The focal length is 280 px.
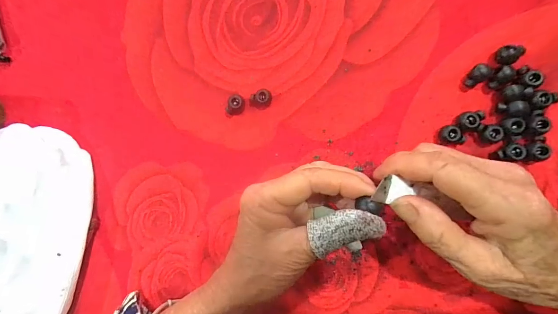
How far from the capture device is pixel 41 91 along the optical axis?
274 mm

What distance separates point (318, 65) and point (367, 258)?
17.5cm

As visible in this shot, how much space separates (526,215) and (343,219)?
8.6 centimetres

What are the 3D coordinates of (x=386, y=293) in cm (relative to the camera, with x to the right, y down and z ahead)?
(8.9, 11.5, 24.4)

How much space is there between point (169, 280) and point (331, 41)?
0.272 m

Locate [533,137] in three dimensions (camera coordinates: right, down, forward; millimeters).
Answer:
(195, -15, 225)

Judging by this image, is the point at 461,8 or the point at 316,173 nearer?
the point at 316,173

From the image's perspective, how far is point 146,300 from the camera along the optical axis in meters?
0.268

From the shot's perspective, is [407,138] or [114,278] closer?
[407,138]

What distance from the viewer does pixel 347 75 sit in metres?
0.249

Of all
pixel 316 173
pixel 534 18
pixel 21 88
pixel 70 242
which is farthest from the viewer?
pixel 21 88

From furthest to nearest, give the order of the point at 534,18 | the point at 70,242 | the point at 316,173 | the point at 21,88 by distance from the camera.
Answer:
the point at 21,88
the point at 70,242
the point at 534,18
the point at 316,173

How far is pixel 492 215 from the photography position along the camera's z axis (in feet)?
0.492

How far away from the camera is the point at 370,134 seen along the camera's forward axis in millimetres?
248

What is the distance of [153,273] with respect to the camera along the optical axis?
10.50 inches

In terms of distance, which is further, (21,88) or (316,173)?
(21,88)

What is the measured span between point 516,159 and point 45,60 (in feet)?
1.457

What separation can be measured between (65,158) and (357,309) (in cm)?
30.5

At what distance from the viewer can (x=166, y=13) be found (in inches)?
10.18

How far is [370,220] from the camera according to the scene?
0.546 ft

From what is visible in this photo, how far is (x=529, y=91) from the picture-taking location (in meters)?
0.217

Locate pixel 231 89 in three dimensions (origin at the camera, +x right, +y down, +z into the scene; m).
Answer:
(-0.045, -0.065, 0.258)

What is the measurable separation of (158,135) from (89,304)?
0.603ft
